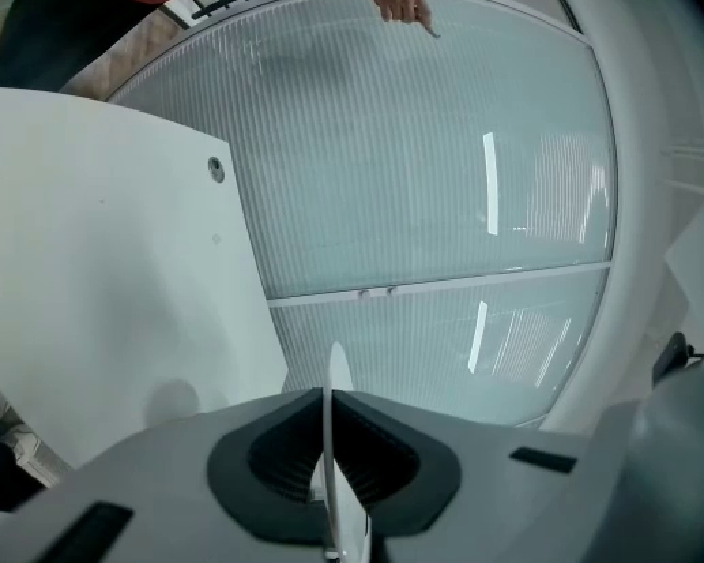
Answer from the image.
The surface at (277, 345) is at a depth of 26.0 inches.
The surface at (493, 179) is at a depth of 22.9 inches.
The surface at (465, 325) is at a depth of 29.8 inches.
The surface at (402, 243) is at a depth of 25.7 inches.
